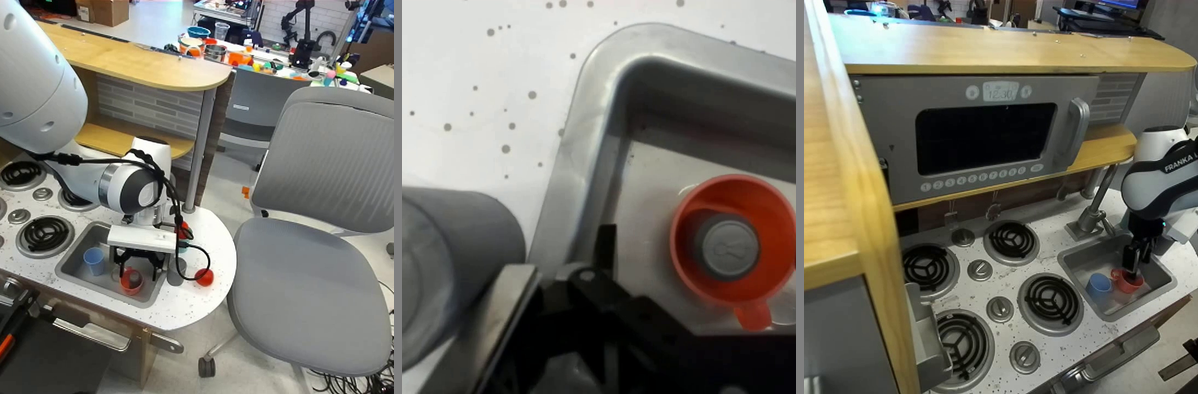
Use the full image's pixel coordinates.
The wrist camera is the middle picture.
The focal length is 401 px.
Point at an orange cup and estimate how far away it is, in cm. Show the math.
Position in the image: (775, 229)
Edge pixels: (709, 300), (762, 179)
Size in pixels = sqrt((762 - 709)^2 + (300 - 179)^2) = 132 px
Real size: about 5.7 cm
Distance from the camera = focal length * real size / size in pixels = 401 * 5.7 / 132 = 17.3 cm
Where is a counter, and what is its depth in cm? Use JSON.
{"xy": [458, 99], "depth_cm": 15.1}
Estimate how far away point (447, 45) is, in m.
0.151
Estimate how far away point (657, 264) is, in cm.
21.6
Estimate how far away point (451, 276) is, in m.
0.097
